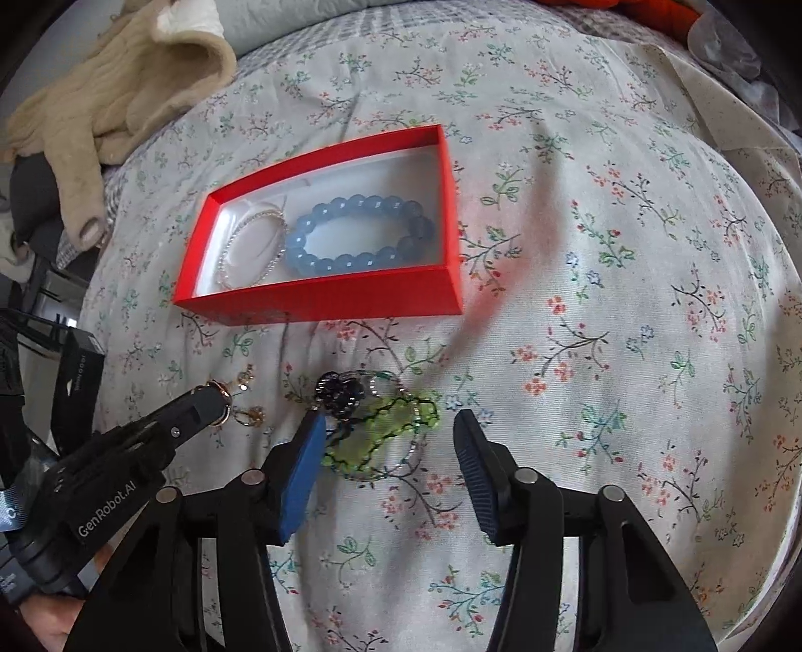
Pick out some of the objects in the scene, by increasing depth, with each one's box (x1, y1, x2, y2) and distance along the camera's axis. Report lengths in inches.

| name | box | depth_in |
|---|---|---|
| red box | [173, 125, 463, 325] | 5.5 |
| blue bead bracelet | [285, 195, 436, 277] | 5.5 |

